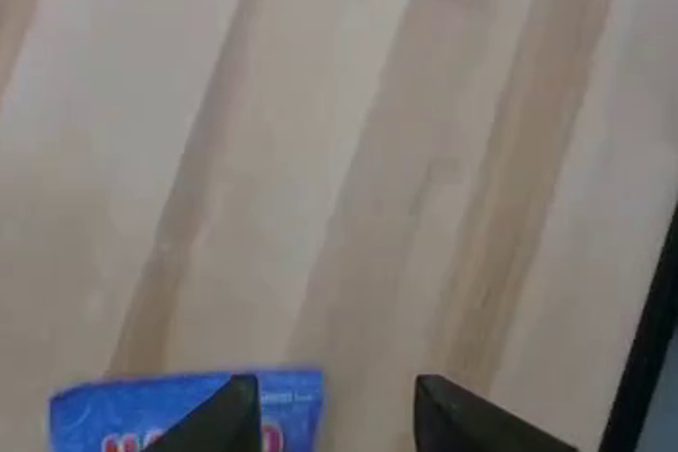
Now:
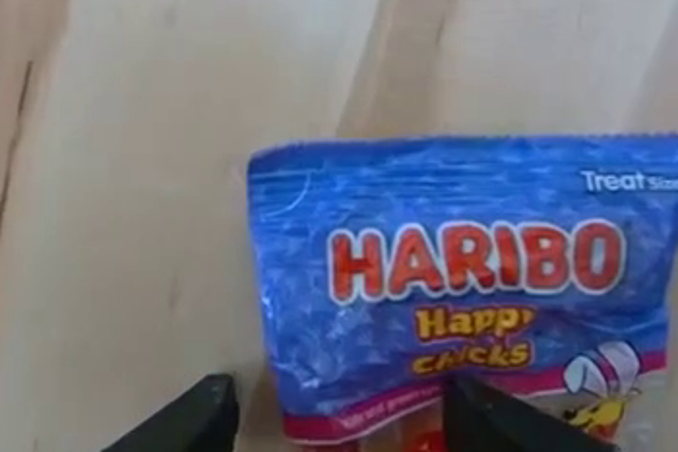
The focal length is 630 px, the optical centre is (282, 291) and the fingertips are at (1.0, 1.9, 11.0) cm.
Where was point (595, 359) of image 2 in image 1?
out of view
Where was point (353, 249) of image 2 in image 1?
[118, 448]
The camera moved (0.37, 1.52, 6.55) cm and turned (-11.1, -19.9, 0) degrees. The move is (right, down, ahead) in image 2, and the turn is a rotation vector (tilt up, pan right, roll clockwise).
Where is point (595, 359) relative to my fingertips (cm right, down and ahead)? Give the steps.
Same point in image 1: out of view, so can't triangulate
Depth ~ 10.5 cm
Right of the camera = (x - centre x) * depth / focal length = (595 - 282) * 10.5 / 630 = 5.2 cm
Down from the camera = (y - centre y) * depth / focal length = (359 - 291) * 10.5 / 630 = 1.1 cm
From the fingertips = (right, down, depth) - fingertips = (5.2, 1.1, 10.5) - (1.0, 1.9, 11.0) = (4.2, -0.8, -0.5) cm
Would closing now pinch that exact spot? maybe
